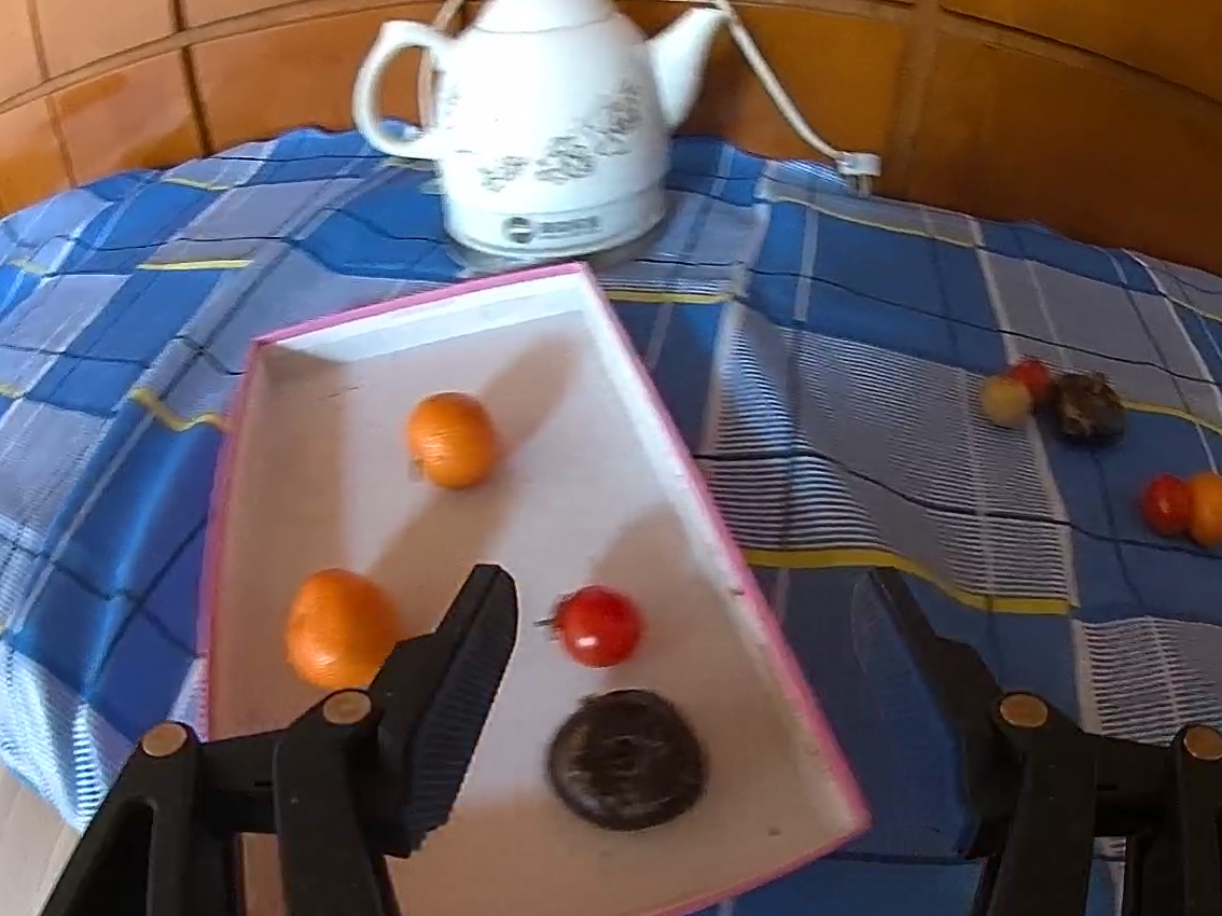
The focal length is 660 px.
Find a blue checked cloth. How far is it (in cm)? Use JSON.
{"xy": [904, 342], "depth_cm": 36.1}
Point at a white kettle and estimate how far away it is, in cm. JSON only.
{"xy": [545, 126], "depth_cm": 33.7}
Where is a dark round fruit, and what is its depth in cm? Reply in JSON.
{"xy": [626, 757], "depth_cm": 16.7}
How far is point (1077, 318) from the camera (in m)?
0.403
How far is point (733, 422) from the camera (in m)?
0.298
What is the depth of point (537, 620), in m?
0.225
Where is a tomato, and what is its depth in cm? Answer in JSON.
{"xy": [597, 624], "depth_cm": 20.2}
